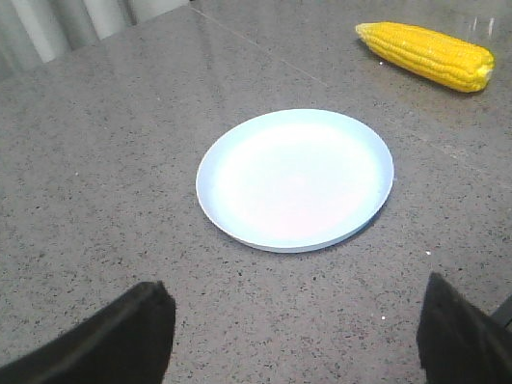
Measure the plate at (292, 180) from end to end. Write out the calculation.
True size ≈ 18.0 cm
Endpoints: (196, 180), (391, 180)
Apparent size = 391 - 196 = 195 px
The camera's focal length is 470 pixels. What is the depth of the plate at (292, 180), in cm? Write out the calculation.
Distance = focal length × true size / apparent size = 470 × 18.0 / 195 = 43.4 cm
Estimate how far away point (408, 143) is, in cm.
47.9
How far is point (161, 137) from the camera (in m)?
0.521
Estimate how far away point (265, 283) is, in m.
0.380
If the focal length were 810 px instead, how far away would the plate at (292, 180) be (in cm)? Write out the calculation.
Distance = focal length × true size / apparent size = 810 × 18.0 / 195 = 74.8 cm
